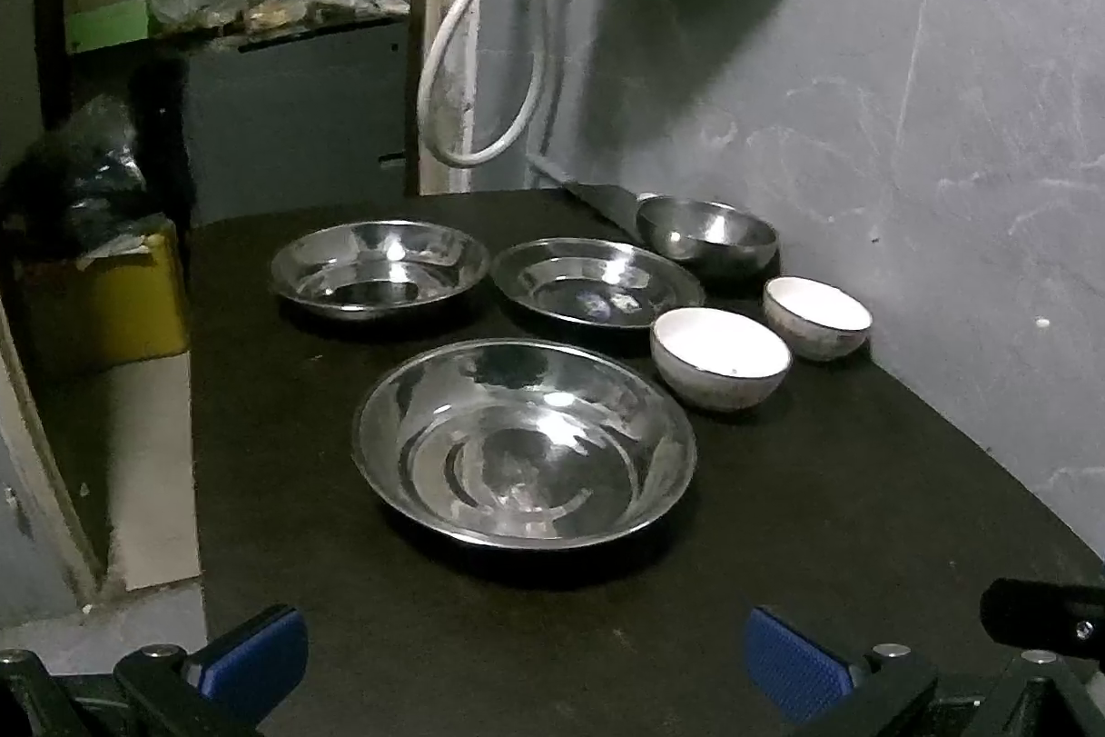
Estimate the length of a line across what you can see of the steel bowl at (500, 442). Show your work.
Physical size: about 15.7 cm
Opposite edges: (353, 439), (696, 449)
Size in the image = sqrt((696 - 353)^2 + (449 - 439)^2) = 343 px
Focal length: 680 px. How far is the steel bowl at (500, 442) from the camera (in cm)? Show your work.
Distance = focal length * physical size / size in the image = 680 * 15.7 / 343 = 31.1 cm
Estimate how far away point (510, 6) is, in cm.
79.1
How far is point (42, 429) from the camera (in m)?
0.916
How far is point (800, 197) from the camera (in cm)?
51.5
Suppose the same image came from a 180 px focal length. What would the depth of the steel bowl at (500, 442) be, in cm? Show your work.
Distance = focal length * physical size / size in the image = 180 * 15.7 / 343 = 8.2 cm
